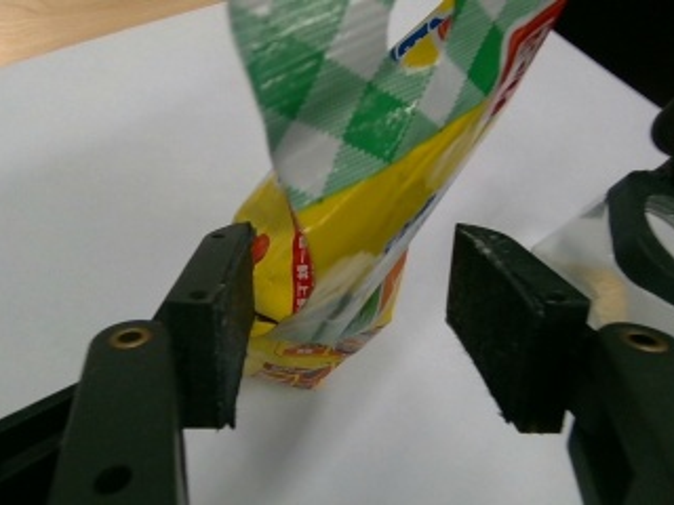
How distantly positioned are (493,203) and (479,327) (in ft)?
0.836

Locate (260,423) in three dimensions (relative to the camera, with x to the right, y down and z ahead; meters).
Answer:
(-0.033, 0.074, 0.193)

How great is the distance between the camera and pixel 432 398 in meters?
0.232

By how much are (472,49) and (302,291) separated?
0.062 metres

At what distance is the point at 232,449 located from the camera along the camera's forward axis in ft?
0.603

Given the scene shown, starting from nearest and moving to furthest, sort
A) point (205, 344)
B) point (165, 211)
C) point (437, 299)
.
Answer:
point (205, 344) → point (165, 211) → point (437, 299)

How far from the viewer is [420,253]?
0.921 ft

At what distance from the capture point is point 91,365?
63 millimetres

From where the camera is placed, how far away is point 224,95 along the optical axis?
0.953 feet

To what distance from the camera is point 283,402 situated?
7.96 inches

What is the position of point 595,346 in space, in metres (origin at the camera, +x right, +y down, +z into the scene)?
(0.040, 0.015, 0.073)

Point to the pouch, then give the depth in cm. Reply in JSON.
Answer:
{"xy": [357, 198], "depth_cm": 9.2}

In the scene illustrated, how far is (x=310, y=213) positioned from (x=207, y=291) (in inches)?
1.06

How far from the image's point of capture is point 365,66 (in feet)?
0.283

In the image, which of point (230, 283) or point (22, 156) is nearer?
point (230, 283)

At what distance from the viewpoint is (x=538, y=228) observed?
0.337 metres

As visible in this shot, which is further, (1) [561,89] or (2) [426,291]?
(1) [561,89]

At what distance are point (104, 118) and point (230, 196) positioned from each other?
84 mm
